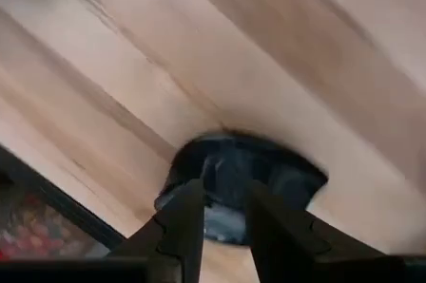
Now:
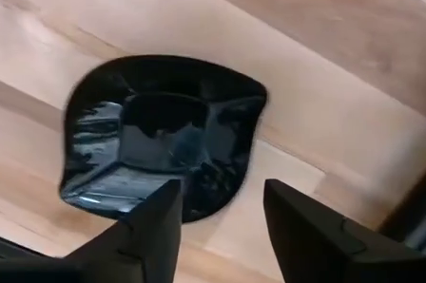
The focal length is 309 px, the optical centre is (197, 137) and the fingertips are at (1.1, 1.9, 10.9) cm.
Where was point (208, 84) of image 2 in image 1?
[280, 167]
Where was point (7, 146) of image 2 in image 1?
[118, 154]
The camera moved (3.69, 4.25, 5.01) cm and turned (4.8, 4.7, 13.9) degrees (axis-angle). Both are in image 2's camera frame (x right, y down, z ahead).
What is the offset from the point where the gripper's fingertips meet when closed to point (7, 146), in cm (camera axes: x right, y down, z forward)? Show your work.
Same point in image 1: (118, 154)
Lens distortion: small
Corrected for the turn = (118, 154) rotated by (-4.8, -4.7, -13.9) degrees = (99, 203)
Shift in x = 99 − 7 = 92 px
Pixels from centre = 99 − 197 = -98 px
Depth = (focal length × move right − pixels from centre × move ahead) ÷ shift = (309 × 3.69 − (-98) × 5.01) ÷ 92 = (1140.21 − (-490.98)) ÷ 92 = 1631.19 ÷ 92 = 17.7 cm
Right of the camera = (x − centre x) × depth ÷ focal length = (7 − 197) × 17.7 ÷ 309 = -10.9 cm
Down from the camera = (y − centre y) × depth ÷ focal length = (146 − 137) × 17.7 ÷ 309 = 0.5 cm
Offset = (right, down, depth) − fingertips = (-10.9, 0.5, 17.7) − (1.1, 1.9, 10.9) = (-12.0, -1.4, 6.8) cm
Between the fingers? no
